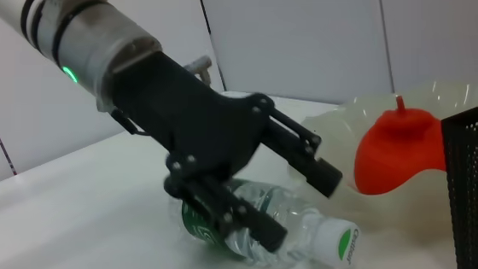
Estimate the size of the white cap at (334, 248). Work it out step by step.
True span ≈ 3.1 cm
Opposite edges: (330, 265), (341, 220)
Span in pixels = sqrt((341 - 330)^2 + (265 - 220)^2) = 46 px
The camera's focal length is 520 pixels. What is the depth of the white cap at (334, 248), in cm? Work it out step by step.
Distance = focal length * true span / span in pixels = 520 * 3.1 / 46 = 35.0 cm
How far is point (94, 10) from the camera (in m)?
0.342
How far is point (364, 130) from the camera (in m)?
0.513
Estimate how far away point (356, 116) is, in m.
0.518
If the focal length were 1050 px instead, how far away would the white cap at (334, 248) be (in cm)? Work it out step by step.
Distance = focal length * true span / span in pixels = 1050 * 3.1 / 46 = 70.8 cm
